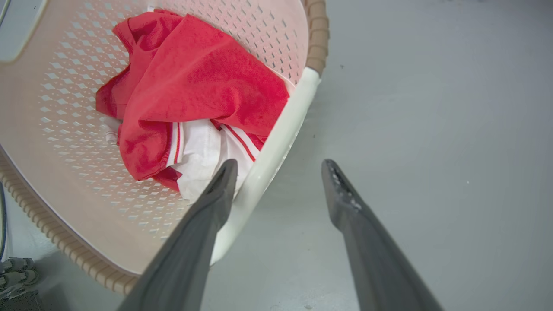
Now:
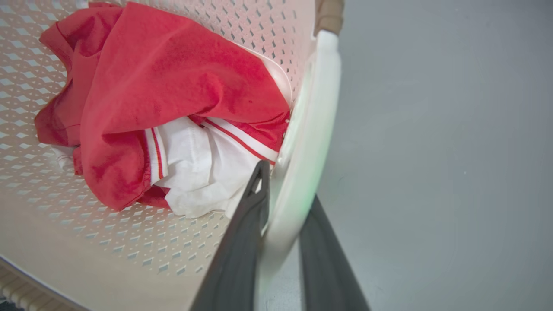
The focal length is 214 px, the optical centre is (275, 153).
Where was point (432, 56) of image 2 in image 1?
[430, 59]
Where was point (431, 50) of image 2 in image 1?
[429, 52]
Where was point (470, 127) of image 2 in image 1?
[474, 131]
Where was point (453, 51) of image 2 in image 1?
[452, 53]
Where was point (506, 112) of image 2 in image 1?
[511, 116]
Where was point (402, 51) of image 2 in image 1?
[399, 53]
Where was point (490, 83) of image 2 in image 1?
[492, 85]
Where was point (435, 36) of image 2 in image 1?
[432, 38]
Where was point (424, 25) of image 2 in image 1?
[420, 27]
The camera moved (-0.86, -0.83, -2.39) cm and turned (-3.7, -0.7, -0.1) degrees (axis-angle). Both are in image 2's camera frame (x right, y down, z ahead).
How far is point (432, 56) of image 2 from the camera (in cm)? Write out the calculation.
Match in image 1: (430, 59)
Lens distortion: small
Without the rotation = (430, 59) rotated by (3.7, 0.7, 0.1) degrees = (439, 41)
Parallax in y = 41 − 56 = -15 px
Pixels from centre = 41 − 153 = -112 px
Depth = (focal length × move down − pixels from centre × move ahead) / parallax = (214 × (-0.83) − (-112) × (-2.39)) / (-15) = (-177.62 − 267.68) / (-15) = -445.3 / (-15) = 29.7 cm
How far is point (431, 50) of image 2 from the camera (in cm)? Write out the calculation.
Match in image 1: (429, 52)
Lens distortion: small
Without the rotation = (429, 52) rotated by (3.7, 0.7, 0.1) degrees = (439, 34)
Parallax in y = 34 − 50 = -16 px
Pixels from centre = 34 − 153 = -119 px
Depth = (focal length × move down − pixels from centre × move ahead) / parallax = (214 × (-0.83) − (-119) × (-2.39)) / (-16) = (-177.62 − 284.41) / (-16) = -462.03 / (-16) = 28.9 cm
